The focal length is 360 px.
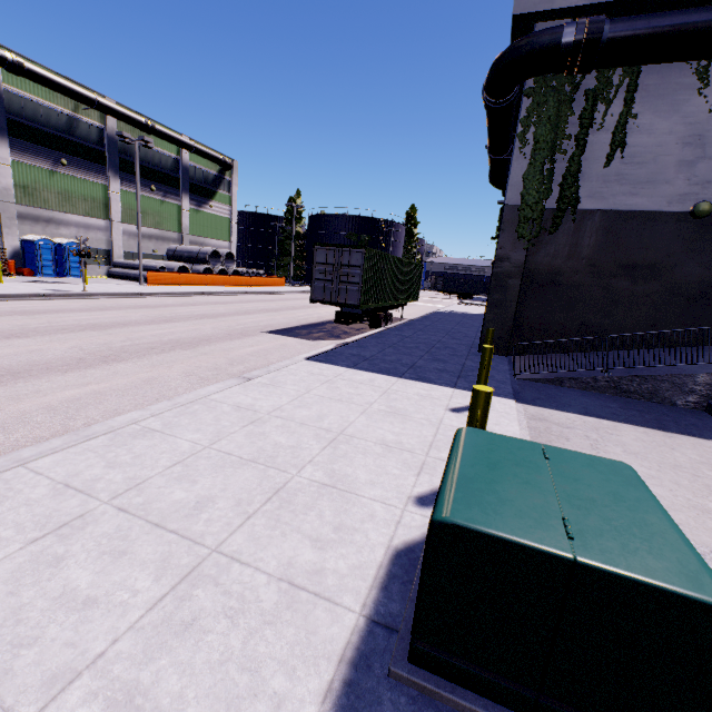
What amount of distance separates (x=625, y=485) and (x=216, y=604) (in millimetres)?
2832

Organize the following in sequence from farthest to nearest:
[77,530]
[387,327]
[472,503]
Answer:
1. [387,327]
2. [77,530]
3. [472,503]

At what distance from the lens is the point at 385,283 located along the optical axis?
16.7 m

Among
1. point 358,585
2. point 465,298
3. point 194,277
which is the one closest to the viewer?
point 358,585

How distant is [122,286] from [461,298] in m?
59.6

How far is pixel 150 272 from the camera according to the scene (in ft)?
88.1

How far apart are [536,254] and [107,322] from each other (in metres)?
15.3

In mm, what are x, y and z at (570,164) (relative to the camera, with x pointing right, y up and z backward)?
(6664, 5972, -11078)

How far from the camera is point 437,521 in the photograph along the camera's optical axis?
185 centimetres

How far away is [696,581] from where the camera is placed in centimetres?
158

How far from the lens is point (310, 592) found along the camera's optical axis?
8.37 ft

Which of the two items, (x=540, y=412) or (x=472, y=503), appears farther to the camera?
(x=540, y=412)

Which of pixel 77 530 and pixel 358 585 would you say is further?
pixel 77 530

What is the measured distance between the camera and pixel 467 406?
6820 mm

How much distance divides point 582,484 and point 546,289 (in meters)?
11.3

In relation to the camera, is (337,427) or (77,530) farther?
(337,427)

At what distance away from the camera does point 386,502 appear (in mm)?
3664

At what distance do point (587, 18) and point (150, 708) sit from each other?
14.7 meters

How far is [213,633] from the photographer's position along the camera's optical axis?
86.7 inches

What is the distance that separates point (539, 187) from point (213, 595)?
12767mm

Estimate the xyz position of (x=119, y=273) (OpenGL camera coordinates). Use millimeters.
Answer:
(-21250, 7450, -32000)

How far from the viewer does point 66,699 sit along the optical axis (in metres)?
1.81

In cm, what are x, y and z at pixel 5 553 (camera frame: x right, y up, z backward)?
(-259, -146, -262)
